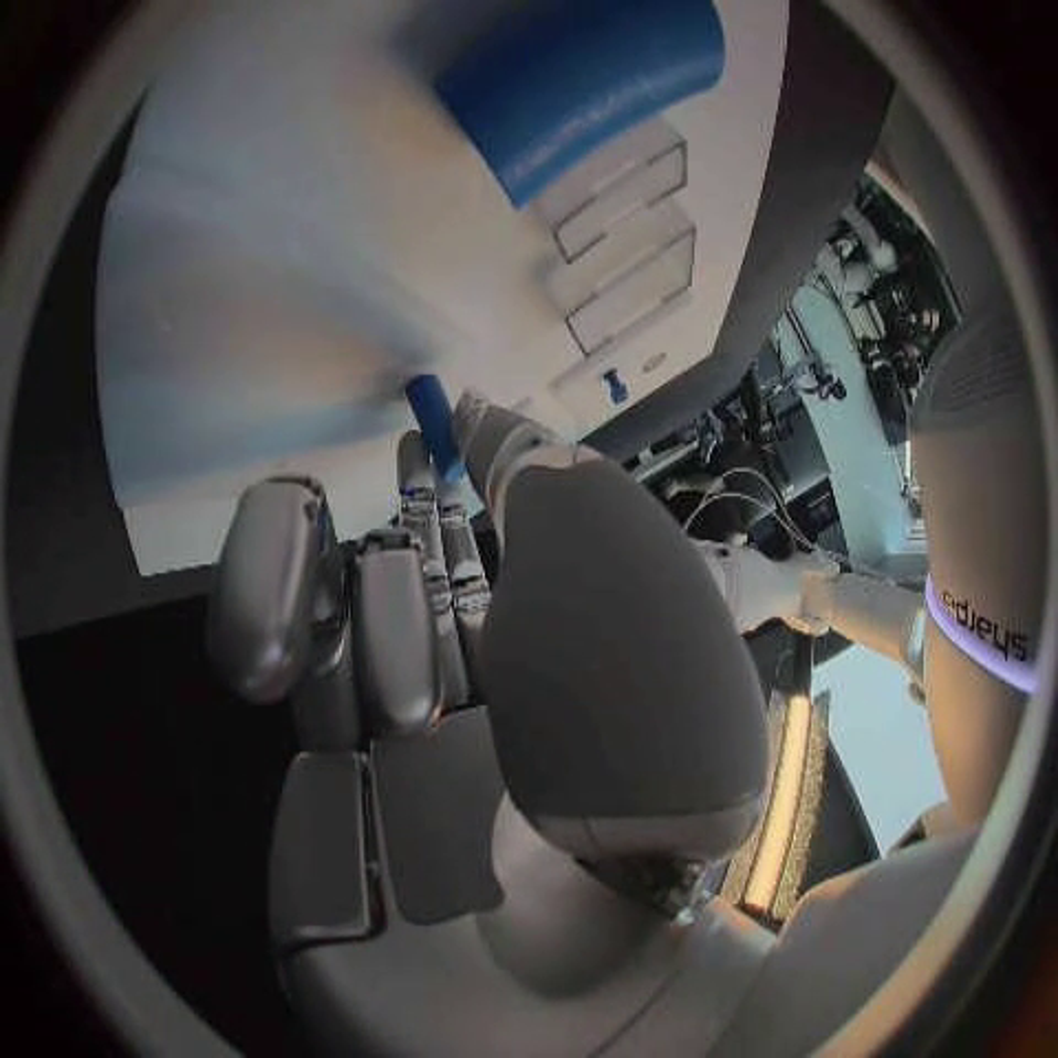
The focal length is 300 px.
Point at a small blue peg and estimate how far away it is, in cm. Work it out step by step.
Position in the image: (435, 422)
Edges: (419, 375), (454, 481)
Size in pixels = sqrt((454 - 419)^2 + (481 - 375)^2) = 112 px
True size: about 4.5 cm
Depth = focal length * true size / size in pixels = 300 * 4.5 / 112 = 12.1 cm
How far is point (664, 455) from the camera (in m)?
1.56
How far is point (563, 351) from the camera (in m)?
0.17
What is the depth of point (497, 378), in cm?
16.8
